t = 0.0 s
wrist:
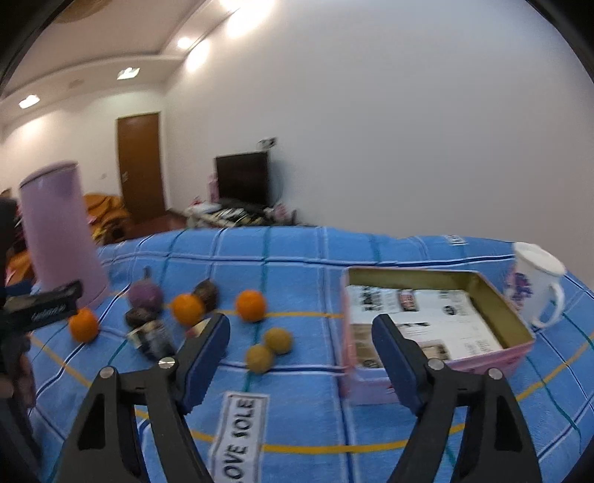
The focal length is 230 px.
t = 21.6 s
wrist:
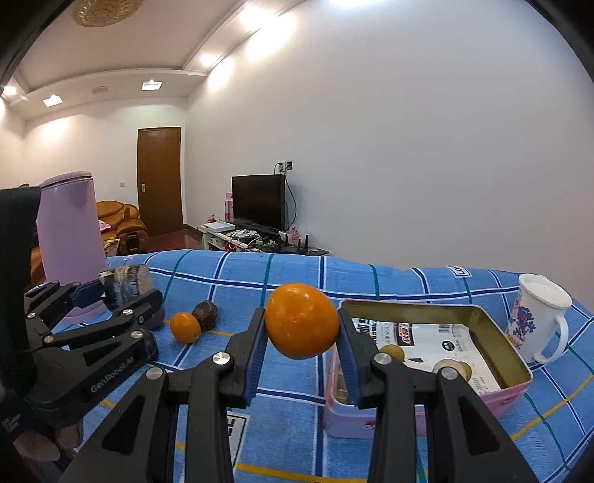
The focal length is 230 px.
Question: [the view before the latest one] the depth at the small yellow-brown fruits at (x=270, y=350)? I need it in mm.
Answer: 202

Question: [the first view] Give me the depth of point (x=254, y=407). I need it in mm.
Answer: 150

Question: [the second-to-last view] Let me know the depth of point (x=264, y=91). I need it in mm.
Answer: 1527

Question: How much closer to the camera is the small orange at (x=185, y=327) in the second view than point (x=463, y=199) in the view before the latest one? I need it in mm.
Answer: 692

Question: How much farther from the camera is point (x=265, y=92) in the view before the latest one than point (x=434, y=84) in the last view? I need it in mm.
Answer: 706

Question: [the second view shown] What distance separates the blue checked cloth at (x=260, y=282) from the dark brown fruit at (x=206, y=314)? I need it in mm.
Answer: 90

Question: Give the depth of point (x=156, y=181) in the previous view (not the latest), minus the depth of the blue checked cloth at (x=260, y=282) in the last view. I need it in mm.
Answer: 3139

